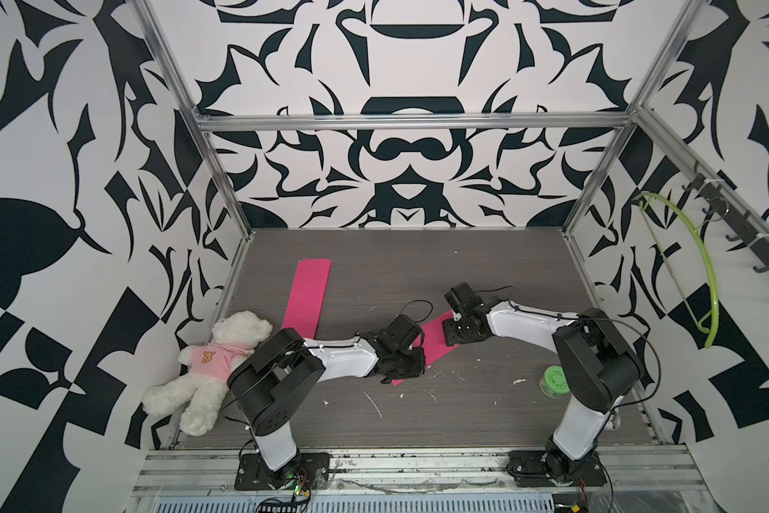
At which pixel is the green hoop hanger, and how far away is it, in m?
(640, 198), 0.909 m
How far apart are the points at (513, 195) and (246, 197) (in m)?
0.908
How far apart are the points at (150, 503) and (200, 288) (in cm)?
51.7
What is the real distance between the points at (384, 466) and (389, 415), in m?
0.108
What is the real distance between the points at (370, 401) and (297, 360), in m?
0.402
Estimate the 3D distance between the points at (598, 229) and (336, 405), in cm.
96.7
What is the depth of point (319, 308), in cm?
101.2
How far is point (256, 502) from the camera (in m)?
0.719
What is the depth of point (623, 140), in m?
0.977
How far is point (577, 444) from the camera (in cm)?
61.4
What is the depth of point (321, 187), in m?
1.131
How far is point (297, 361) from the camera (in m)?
0.518
